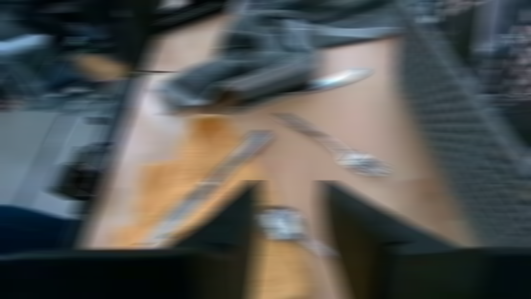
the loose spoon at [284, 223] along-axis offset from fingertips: 16 centimetres
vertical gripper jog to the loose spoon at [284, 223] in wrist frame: down 13 centimetres
